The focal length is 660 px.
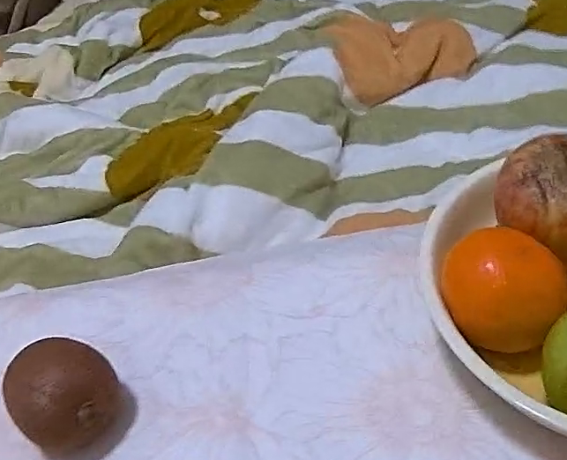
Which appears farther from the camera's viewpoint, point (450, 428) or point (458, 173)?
point (458, 173)

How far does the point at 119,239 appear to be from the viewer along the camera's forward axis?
0.693m

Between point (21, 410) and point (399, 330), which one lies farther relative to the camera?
point (399, 330)

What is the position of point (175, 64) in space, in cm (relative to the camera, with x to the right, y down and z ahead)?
(-16.8, -25.4, 98.1)

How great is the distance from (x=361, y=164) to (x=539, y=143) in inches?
18.16

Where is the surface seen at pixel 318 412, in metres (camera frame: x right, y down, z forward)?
(0.015, 0.080, 0.281)

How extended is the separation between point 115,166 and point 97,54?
374 millimetres

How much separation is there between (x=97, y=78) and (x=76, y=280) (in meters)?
0.495

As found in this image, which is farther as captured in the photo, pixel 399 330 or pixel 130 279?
pixel 130 279

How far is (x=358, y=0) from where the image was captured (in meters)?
1.110

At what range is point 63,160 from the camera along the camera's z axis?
817 mm

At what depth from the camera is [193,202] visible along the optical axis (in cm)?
64.8

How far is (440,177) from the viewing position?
2.286ft

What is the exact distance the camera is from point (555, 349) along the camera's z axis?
0.776 ft

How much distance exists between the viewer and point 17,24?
1.291 metres

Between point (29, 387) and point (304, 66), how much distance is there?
2.090 feet

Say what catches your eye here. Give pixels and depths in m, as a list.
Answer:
- brown kiwi (62, 395): 0.269 m

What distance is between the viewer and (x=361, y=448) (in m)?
0.264
